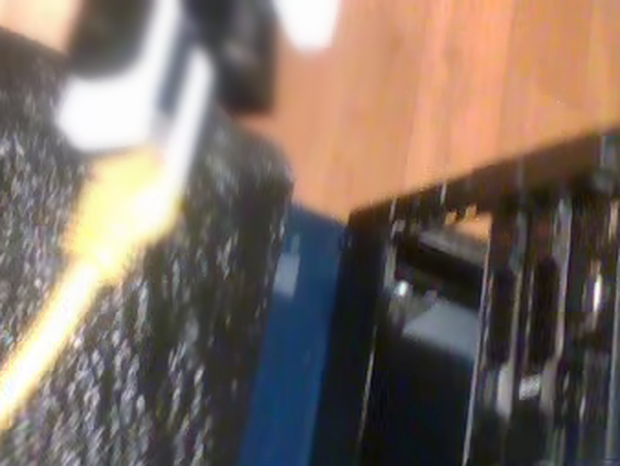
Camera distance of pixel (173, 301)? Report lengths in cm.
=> Around 57.3 centimeters.
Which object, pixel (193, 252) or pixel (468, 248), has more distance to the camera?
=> Pixel (468, 248).
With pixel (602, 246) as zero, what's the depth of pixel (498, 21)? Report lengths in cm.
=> Around 162.8 centimeters.
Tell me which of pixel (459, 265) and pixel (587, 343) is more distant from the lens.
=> Pixel (459, 265).
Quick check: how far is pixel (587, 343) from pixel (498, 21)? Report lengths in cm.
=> Around 172.1 centimeters.
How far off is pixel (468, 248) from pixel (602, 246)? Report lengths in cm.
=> Around 18.6 centimeters.
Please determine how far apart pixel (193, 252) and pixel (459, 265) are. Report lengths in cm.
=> Around 20.0 centimeters.
